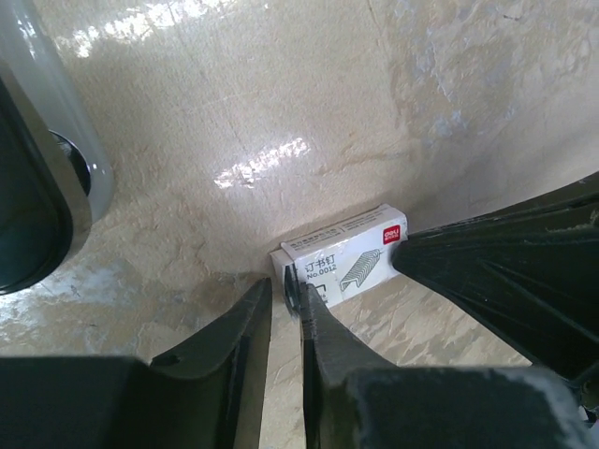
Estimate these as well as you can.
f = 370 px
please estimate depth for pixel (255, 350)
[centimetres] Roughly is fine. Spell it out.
Nine centimetres

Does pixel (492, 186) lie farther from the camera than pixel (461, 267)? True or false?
True

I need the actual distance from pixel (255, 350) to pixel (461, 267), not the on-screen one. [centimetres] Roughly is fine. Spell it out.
Nine centimetres

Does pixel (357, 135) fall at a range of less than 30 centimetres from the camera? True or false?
True

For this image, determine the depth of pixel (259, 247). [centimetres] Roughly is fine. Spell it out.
Fifteen centimetres

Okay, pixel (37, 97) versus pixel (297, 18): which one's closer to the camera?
Pixel (37, 97)

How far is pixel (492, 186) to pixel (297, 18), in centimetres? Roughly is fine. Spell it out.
Fourteen centimetres

